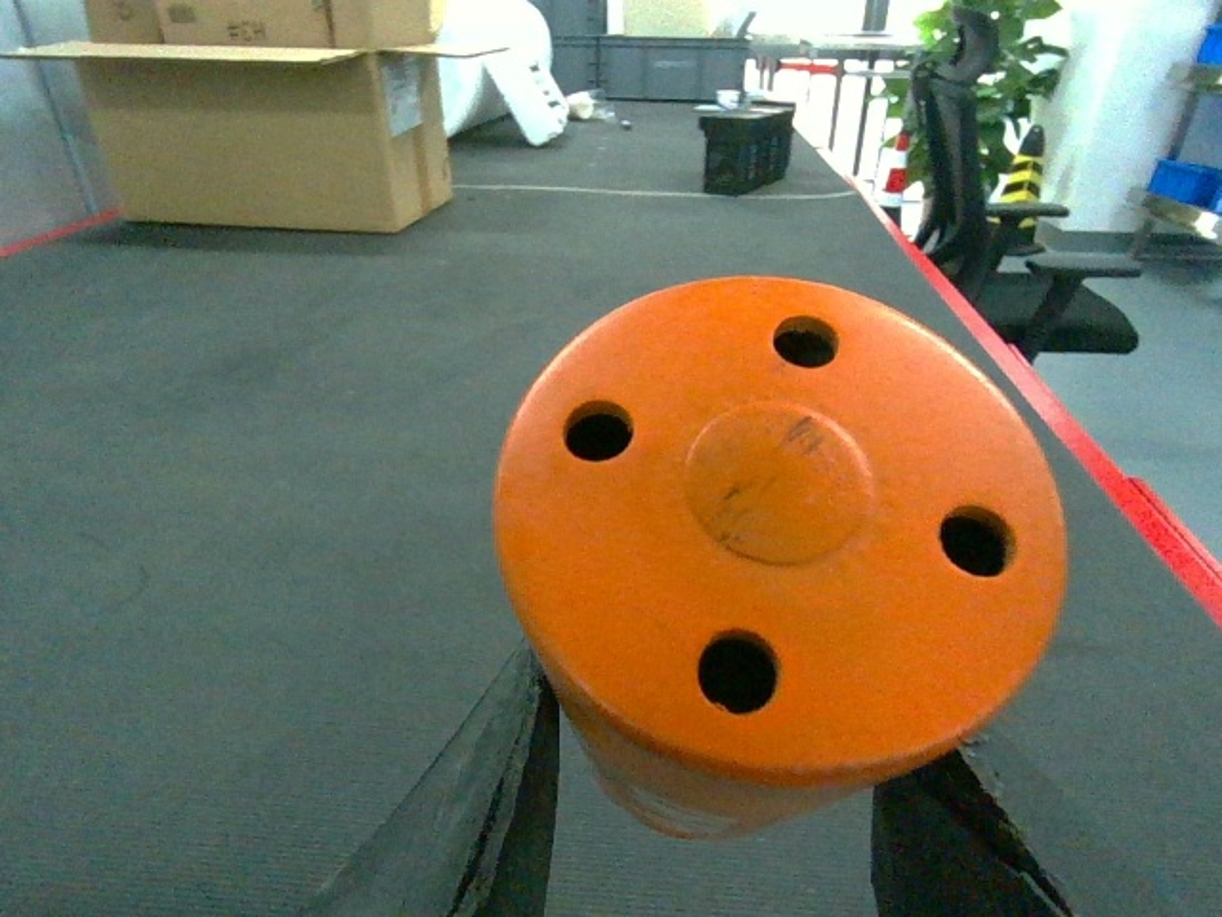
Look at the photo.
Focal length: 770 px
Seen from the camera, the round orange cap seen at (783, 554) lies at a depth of 6.2 centimeters.
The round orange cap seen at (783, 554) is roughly 4.7 centimeters across.
